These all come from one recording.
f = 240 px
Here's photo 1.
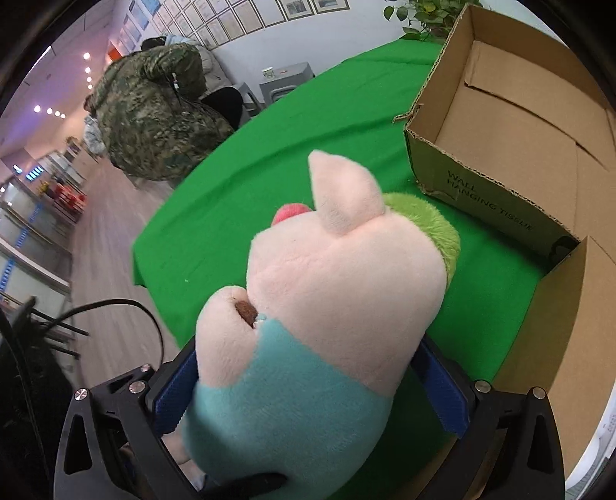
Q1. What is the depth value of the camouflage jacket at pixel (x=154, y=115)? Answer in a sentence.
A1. The camouflage jacket at pixel (x=154, y=115) appears at a camera distance of 28.7 inches.

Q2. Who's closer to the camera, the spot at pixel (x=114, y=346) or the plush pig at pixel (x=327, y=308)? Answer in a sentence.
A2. When the spot at pixel (x=114, y=346) and the plush pig at pixel (x=327, y=308) are compared by distance to the camera, the closer is the plush pig at pixel (x=327, y=308).

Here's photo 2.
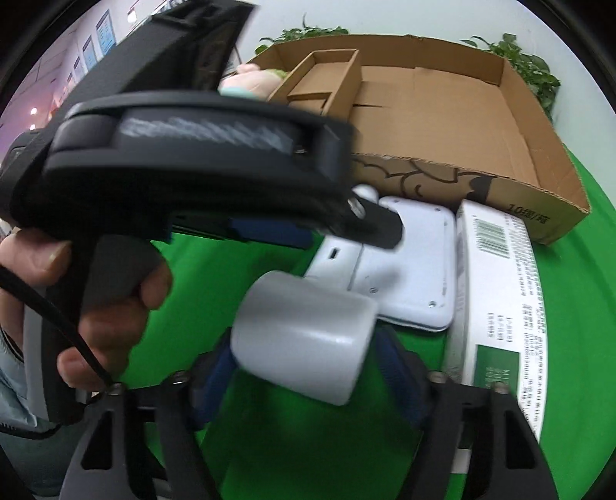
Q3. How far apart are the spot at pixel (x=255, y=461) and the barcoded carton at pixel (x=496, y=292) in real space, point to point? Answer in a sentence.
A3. As the crow flies, the spot at pixel (x=255, y=461) to the barcoded carton at pixel (x=496, y=292) is 7.0 inches.

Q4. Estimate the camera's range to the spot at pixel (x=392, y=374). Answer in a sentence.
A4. The scene depth at the spot at pixel (x=392, y=374) is 3.5 inches.

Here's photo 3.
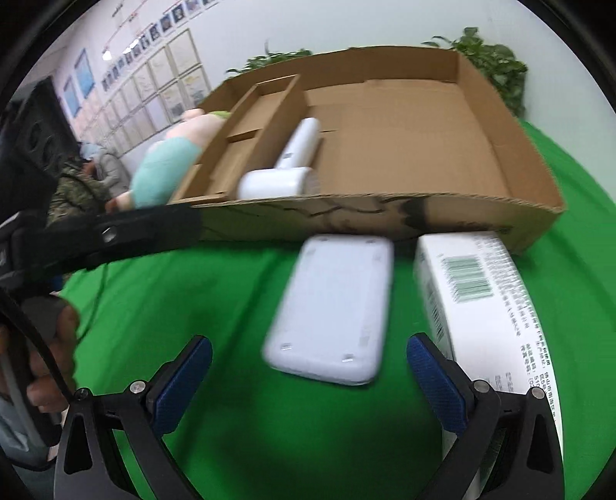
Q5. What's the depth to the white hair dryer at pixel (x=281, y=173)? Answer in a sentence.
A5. In this image, the depth of the white hair dryer at pixel (x=281, y=173) is roughly 7.3 inches.

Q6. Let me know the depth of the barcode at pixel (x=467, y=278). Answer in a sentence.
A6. The barcode at pixel (x=467, y=278) is at a depth of 4.3 inches.

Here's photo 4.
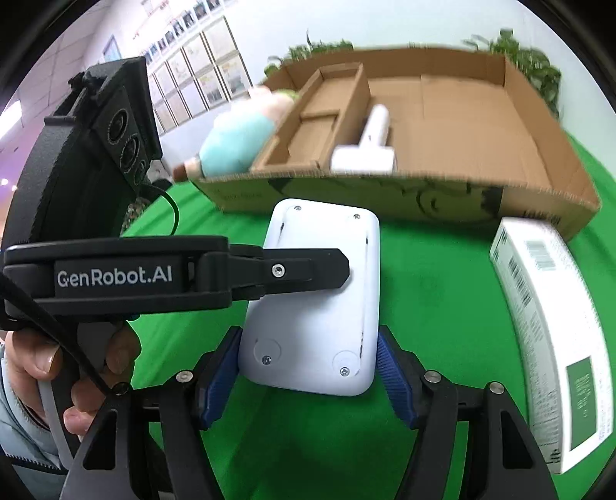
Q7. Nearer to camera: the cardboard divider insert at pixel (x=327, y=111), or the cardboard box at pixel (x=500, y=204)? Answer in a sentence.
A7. The nearer to the camera, of the cardboard divider insert at pixel (x=327, y=111) and the cardboard box at pixel (x=500, y=204), is the cardboard box.

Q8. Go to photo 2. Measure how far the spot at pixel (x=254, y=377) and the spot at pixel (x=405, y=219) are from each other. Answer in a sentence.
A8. The spot at pixel (x=405, y=219) lies at a distance from the spot at pixel (x=254, y=377) of about 6.3 inches.

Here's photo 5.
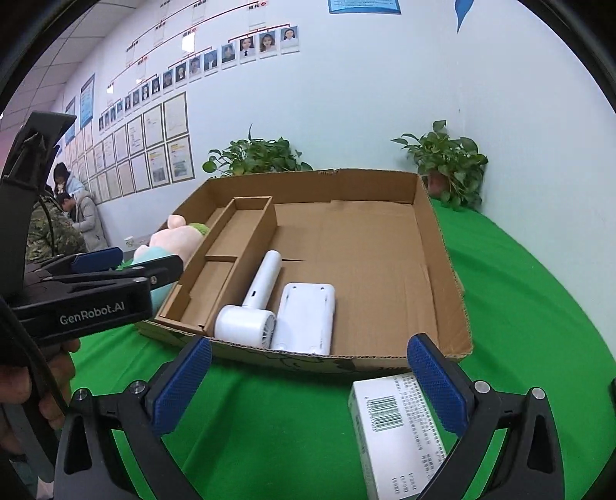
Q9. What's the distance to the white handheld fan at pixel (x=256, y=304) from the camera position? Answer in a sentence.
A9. The white handheld fan at pixel (x=256, y=304) lies at roughly 10.9 inches from the camera.

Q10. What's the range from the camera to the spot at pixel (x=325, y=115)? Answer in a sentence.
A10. The z-distance from the camera to the spot at pixel (x=325, y=115) is 41.6 inches.

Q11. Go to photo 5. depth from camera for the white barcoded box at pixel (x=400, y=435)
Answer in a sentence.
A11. The distance between the lens and the white barcoded box at pixel (x=400, y=435) is 5.6 inches.

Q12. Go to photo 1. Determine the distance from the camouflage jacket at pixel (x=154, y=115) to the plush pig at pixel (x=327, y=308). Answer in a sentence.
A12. The straight-line distance between the camouflage jacket at pixel (x=154, y=115) and the plush pig at pixel (x=327, y=308) is 46.1 inches.

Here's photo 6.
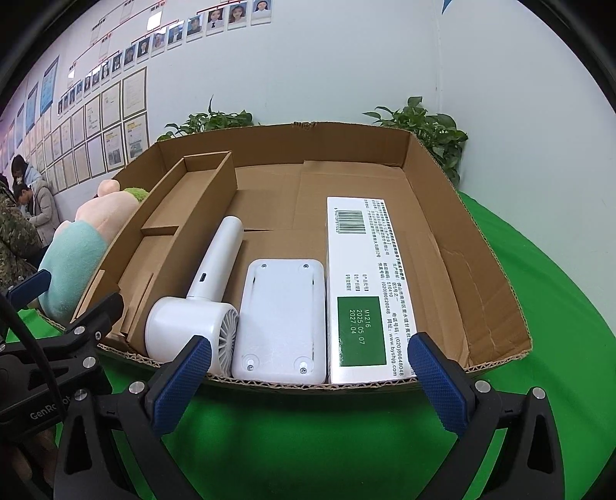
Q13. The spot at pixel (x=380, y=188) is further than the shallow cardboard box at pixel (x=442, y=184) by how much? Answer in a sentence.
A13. The range offset of the spot at pixel (x=380, y=188) beyond the shallow cardboard box at pixel (x=442, y=184) is 3.4 inches.

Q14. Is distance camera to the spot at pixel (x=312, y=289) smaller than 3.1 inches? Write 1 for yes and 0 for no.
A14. 0

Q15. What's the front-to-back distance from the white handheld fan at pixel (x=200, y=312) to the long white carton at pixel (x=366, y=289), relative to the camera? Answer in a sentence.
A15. The difference in camera distance, the long white carton at pixel (x=366, y=289) minus the white handheld fan at pixel (x=200, y=312), is 1.1 inches.

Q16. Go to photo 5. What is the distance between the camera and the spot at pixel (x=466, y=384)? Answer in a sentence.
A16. The spot at pixel (x=466, y=384) lies at roughly 2.5 inches from the camera.

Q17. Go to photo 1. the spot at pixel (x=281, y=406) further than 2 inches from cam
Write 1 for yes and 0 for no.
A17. 1

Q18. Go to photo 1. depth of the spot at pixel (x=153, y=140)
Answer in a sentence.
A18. In camera coordinates, the spot at pixel (x=153, y=140) has a depth of 31.5 inches.

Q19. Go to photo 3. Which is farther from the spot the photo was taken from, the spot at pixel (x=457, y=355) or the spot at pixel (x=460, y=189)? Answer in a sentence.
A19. Depth comparison of the spot at pixel (x=457, y=355) and the spot at pixel (x=460, y=189): the farther is the spot at pixel (x=460, y=189).

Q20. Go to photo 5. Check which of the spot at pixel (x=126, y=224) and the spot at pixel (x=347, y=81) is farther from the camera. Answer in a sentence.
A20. Comparing the spot at pixel (x=347, y=81) and the spot at pixel (x=126, y=224), the more distant object is the spot at pixel (x=126, y=224).

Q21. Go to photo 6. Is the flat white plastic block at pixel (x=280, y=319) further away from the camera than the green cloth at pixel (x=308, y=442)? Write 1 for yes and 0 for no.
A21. 1

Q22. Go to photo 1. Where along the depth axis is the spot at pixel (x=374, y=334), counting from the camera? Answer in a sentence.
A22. The spot at pixel (x=374, y=334) is at a depth of 3.0 inches.

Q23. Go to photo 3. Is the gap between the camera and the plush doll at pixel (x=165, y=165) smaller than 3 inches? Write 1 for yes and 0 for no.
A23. 0

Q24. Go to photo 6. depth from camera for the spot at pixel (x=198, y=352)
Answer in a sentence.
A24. Looking through the camera, the spot at pixel (x=198, y=352) is about 3.6 inches away.

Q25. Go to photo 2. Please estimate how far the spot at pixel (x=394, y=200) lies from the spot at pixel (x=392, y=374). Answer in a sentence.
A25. The distance from the spot at pixel (x=394, y=200) to the spot at pixel (x=392, y=374) is 5.7 inches.

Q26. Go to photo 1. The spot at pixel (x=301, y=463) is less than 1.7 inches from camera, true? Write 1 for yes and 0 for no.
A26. 0

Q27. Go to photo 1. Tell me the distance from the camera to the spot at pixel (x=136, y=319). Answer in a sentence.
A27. The scene depth at the spot at pixel (x=136, y=319) is 54.2 inches.

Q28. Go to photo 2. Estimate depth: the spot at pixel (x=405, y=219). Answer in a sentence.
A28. By my estimate, the spot at pixel (x=405, y=219) is 6.7 inches from the camera.

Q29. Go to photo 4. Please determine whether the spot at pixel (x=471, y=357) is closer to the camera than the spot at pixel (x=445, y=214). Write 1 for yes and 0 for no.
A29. 1

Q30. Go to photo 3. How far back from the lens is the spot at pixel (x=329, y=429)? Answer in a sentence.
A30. The spot at pixel (x=329, y=429) is at a depth of 4.3 inches.

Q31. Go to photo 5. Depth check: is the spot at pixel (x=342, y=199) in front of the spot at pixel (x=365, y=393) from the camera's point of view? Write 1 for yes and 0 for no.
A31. 0

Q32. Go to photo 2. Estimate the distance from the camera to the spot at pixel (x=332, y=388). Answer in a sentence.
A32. Relative to the camera, the spot at pixel (x=332, y=388) sits at a depth of 3.7 inches.

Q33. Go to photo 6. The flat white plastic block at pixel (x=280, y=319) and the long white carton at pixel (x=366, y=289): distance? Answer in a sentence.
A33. The distance separating the flat white plastic block at pixel (x=280, y=319) and the long white carton at pixel (x=366, y=289) is roughly 2.6 inches.

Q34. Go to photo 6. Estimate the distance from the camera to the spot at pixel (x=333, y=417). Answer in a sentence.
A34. Seen from the camera, the spot at pixel (x=333, y=417) lies at a depth of 5.6 inches.

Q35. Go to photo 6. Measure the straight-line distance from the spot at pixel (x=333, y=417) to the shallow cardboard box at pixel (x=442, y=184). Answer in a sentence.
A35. From the spot at pixel (x=333, y=417) to the shallow cardboard box at pixel (x=442, y=184) it is 10.3 inches.

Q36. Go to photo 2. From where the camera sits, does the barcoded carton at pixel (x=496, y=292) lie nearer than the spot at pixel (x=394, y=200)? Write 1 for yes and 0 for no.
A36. 1

